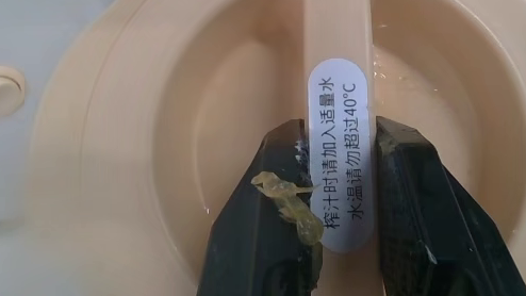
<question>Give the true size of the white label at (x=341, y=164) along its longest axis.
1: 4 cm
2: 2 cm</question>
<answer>1</answer>
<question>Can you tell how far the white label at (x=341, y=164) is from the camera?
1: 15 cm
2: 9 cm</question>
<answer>2</answer>
